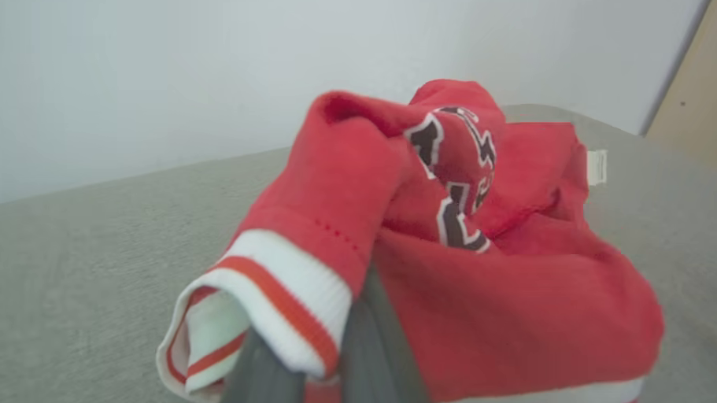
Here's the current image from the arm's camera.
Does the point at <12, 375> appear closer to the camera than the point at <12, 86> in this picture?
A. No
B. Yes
B
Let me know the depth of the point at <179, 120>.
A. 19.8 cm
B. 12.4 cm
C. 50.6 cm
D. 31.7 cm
C
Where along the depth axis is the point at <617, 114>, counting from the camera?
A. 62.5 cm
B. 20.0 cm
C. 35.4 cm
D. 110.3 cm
D
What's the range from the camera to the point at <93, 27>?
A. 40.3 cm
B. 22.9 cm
A
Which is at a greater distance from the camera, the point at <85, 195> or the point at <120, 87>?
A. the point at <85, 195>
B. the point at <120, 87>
B
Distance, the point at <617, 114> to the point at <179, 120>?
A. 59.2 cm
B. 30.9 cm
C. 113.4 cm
C
